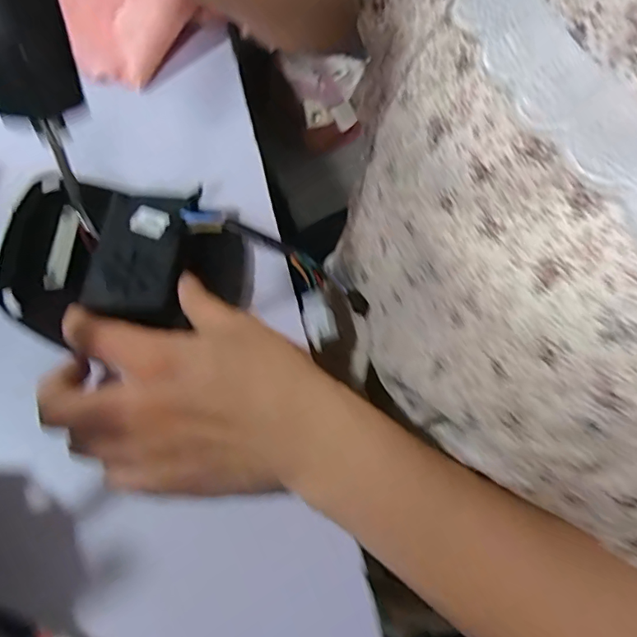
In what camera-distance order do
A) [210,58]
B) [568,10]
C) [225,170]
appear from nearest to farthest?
[568,10]
[225,170]
[210,58]

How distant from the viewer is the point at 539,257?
171 mm

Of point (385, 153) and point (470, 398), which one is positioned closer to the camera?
point (470, 398)

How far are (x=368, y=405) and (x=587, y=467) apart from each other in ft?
0.301

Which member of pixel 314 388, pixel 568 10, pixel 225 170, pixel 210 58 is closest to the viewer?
pixel 568 10

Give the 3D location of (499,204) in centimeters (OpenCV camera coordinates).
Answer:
(6.7, -4.2, 18.1)

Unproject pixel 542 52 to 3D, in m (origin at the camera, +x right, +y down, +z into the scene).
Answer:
(0.070, -0.083, 0.154)

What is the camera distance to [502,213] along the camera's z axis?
182mm

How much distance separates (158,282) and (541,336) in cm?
20.9

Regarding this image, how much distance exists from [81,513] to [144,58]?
1.234ft

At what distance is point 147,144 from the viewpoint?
1.228 feet

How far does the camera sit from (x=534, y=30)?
6.20 inches

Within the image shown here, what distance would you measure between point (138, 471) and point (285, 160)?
733mm

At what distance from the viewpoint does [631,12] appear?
0.130 meters

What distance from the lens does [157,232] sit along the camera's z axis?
0.301 metres

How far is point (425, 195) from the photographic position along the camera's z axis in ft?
0.674

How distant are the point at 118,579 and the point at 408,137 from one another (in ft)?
0.797

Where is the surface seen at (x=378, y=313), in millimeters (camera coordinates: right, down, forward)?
(35, -3, 289)

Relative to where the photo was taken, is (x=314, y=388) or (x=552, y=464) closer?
(x=552, y=464)

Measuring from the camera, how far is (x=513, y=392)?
178 mm

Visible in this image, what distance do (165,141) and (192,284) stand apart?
15.8 centimetres

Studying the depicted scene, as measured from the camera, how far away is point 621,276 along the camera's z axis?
151 mm

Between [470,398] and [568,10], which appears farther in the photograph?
[470,398]
